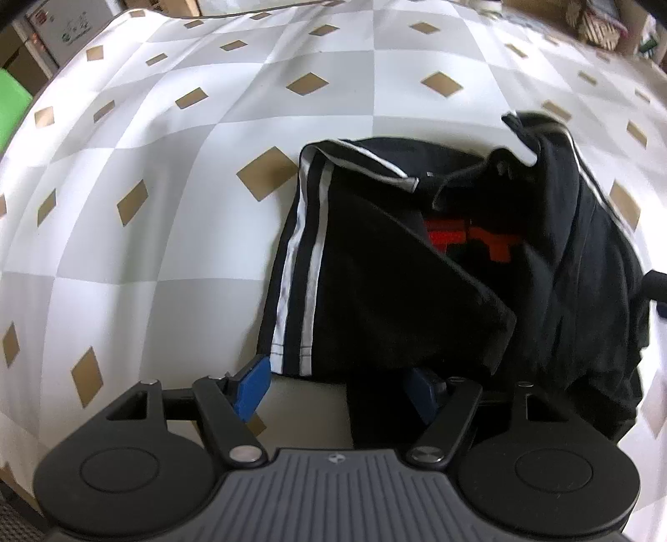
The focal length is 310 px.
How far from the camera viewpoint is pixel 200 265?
0.707 feet

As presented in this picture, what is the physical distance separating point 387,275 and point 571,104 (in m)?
0.44

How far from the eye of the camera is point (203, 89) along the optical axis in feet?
1.15

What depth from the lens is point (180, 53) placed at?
412 mm

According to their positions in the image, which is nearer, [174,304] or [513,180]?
[513,180]

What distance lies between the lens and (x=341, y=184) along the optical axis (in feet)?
0.68

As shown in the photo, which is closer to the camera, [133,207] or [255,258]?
[255,258]

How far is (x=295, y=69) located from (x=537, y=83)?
36.3 cm

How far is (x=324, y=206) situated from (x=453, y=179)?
88mm

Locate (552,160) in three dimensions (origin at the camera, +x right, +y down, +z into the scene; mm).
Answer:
(150, -89, 162)

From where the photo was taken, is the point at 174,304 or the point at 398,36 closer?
the point at 174,304

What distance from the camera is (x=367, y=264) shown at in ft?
0.59

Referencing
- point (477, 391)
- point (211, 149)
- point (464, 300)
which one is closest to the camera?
point (477, 391)

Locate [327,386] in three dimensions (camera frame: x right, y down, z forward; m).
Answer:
(-0.005, 0.057, 0.177)

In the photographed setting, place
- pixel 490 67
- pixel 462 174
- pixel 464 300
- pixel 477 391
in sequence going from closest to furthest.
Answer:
pixel 477 391 < pixel 464 300 < pixel 462 174 < pixel 490 67

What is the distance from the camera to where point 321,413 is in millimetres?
171

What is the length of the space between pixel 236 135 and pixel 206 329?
7.59 inches

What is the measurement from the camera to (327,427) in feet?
0.55

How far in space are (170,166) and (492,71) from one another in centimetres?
43.8

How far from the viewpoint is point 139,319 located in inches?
8.45

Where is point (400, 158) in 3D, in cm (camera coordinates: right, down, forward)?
(4.5, -9.1, 19.9)

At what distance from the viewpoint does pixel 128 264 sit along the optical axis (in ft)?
0.80

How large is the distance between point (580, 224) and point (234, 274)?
24.0cm
